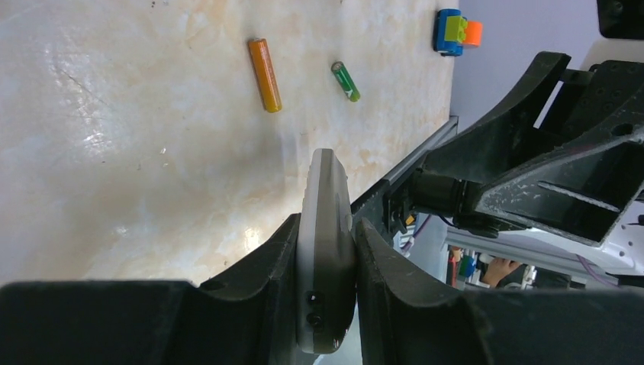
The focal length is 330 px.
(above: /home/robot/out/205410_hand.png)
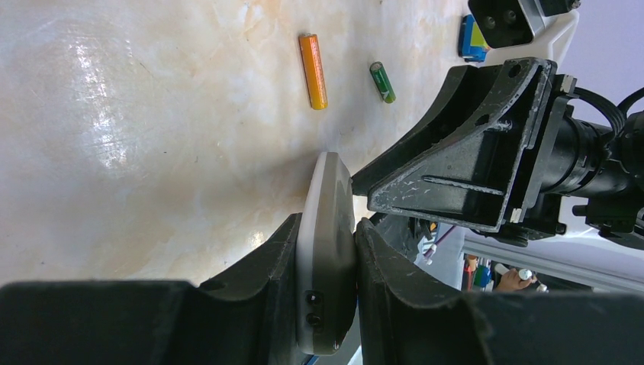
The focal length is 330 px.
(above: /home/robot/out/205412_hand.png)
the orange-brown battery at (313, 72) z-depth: 193 millimeters
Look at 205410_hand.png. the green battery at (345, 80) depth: 277 millimeters
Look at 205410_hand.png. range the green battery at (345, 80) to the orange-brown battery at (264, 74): 99 millimeters
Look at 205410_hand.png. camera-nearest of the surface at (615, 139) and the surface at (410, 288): the surface at (410, 288)
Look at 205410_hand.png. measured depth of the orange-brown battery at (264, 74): 196 millimeters
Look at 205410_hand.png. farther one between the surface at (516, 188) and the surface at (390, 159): the surface at (390, 159)
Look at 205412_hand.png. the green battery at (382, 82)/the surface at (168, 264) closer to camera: the surface at (168, 264)
